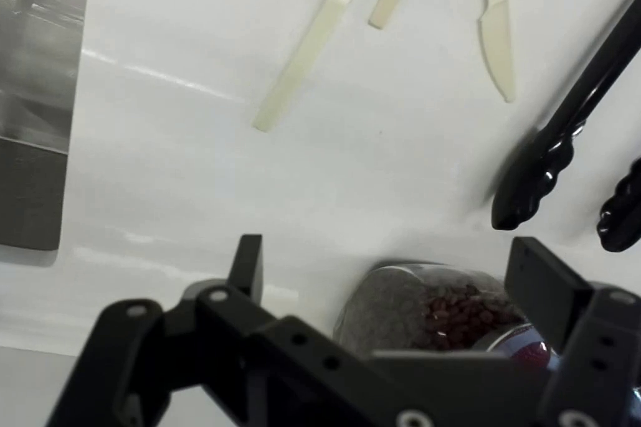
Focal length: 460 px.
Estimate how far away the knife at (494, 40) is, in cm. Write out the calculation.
Actual size: about 1.9 cm
Endpoints: (480, 42), (511, 39)
Size in the image = sqrt((511 - 480)^2 + (42 - 39)^2) = 31 px
Distance = focal length * actual size / size in the image = 460 * 1.9 / 31 = 28.2 cm
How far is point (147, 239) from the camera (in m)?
0.329
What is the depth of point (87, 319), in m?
0.366
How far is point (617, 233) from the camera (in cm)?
34.0
